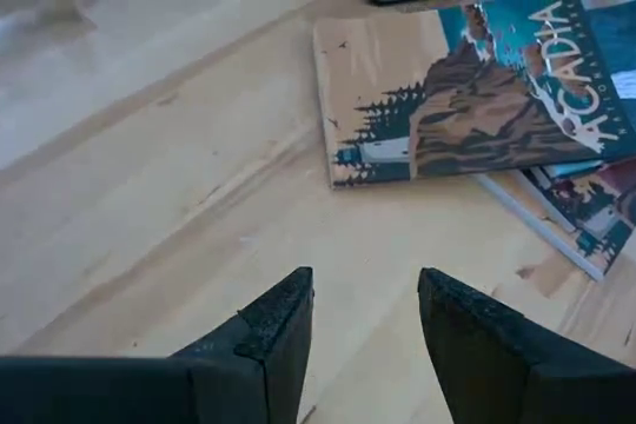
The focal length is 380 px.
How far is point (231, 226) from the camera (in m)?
0.239
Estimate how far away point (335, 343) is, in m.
0.216
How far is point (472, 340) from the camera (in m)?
0.070
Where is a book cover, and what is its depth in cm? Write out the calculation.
Location: (583, 212)
Edges: (582, 177), (596, 278)
Size in pixels = sqrt((596 - 582)^2 + (278 - 177)^2) = 102 px
Real size: about 7.5 cm
Depth = focal length * real size / size in pixels = 380 * 7.5 / 102 = 27.9 cm
